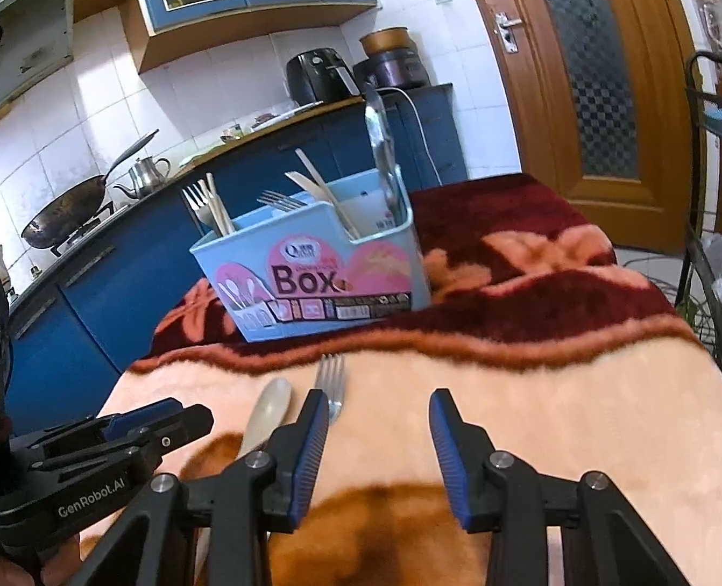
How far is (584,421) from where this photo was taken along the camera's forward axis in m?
0.132

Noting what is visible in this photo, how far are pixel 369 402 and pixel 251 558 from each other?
15.6cm

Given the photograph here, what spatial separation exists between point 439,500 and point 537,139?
1394 mm

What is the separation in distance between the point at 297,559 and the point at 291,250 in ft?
0.676

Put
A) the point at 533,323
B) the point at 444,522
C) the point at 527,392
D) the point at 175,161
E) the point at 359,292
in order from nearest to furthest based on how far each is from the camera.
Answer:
the point at 444,522 < the point at 527,392 < the point at 533,323 < the point at 359,292 < the point at 175,161

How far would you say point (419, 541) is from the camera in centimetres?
11.5

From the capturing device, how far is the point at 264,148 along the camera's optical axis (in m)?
0.817

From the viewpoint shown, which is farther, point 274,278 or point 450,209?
point 450,209

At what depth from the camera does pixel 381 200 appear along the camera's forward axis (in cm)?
27.7

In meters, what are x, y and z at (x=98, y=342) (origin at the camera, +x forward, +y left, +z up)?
(0.595, 0.627, -0.105)

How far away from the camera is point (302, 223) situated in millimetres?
233

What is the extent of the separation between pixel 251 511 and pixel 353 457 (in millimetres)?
120

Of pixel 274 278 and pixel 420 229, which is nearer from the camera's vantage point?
pixel 274 278

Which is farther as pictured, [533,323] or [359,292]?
[359,292]

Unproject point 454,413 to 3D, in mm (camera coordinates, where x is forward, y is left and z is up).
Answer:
(98, -30, -39)

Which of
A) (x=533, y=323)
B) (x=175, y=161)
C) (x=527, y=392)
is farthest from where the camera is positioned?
(x=175, y=161)

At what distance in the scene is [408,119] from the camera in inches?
45.99

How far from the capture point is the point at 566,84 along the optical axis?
2.906ft

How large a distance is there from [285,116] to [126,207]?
23.63 inches

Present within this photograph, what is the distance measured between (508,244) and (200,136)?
4.204ft

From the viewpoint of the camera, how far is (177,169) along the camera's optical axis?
1078 mm

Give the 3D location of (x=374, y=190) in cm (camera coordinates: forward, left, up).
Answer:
(27.5, -1.1, 8.8)

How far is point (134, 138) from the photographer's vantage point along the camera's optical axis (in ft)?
3.059
